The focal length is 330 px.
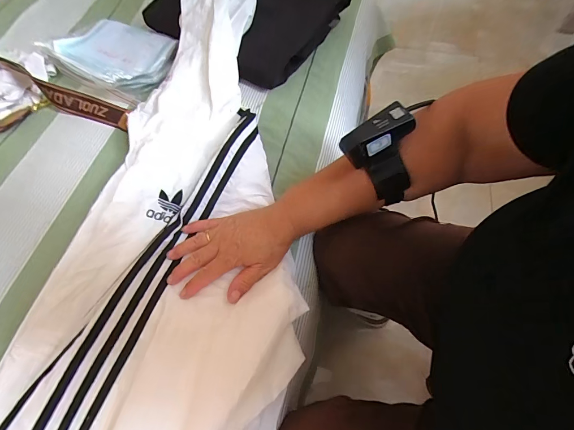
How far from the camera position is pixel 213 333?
1.106 feet

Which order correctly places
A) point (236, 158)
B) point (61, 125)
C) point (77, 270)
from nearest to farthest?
point (77, 270) → point (236, 158) → point (61, 125)

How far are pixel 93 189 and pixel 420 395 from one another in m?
0.778

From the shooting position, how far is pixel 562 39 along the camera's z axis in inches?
58.37

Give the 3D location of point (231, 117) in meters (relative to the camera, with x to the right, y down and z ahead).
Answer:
(-0.086, -0.150, 0.518)

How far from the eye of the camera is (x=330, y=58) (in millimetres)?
617

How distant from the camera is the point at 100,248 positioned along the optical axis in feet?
1.271

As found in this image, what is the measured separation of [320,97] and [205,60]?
19.2cm

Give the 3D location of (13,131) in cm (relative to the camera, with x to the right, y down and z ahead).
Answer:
(-45.7, -13.8, 54.9)

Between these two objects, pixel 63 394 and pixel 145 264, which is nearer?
pixel 63 394

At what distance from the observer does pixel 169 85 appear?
1.685 ft

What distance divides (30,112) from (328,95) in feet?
1.645

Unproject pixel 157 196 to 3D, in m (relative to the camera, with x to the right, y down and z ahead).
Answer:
(-0.175, -0.024, 0.441)

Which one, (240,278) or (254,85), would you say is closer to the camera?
(240,278)

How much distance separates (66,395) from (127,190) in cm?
23.9

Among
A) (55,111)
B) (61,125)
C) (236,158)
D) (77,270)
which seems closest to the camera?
(77,270)

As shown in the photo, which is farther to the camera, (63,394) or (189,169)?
(189,169)

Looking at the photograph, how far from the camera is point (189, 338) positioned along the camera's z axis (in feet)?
1.106

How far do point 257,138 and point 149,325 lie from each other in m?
0.286

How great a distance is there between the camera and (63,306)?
357 millimetres

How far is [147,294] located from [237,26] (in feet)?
1.467

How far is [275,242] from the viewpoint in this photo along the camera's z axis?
37.1 cm

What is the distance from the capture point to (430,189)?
35.9 centimetres
